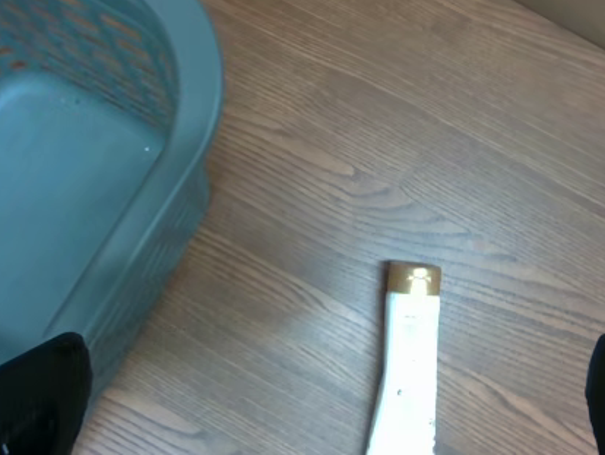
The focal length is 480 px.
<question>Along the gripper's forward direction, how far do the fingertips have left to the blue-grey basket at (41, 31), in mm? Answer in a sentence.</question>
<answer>The forward distance from the fingertips along the tool axis to the blue-grey basket at (41, 31) is 273 mm.</answer>
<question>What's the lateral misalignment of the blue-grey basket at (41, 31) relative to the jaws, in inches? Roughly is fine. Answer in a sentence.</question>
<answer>For the fingers to line up with the blue-grey basket at (41, 31), the hand should shift 8 in to the left.</answer>
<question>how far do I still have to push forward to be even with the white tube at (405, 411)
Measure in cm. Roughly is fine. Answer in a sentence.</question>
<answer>The forward offset of the white tube at (405, 411) from the gripper's fingertips along the gripper's axis is 22 cm.</answer>
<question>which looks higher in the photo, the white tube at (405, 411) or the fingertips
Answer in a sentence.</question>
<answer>In the photo, the fingertips appear higher than the white tube at (405, 411).</answer>
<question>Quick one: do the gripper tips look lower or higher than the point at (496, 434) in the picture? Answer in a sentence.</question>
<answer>In the picture, the gripper tips appear higher than the point at (496, 434).</answer>
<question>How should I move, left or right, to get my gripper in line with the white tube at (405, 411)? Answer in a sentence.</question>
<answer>The lateral correction needed for the white tube at (405, 411) is to the right.</answer>
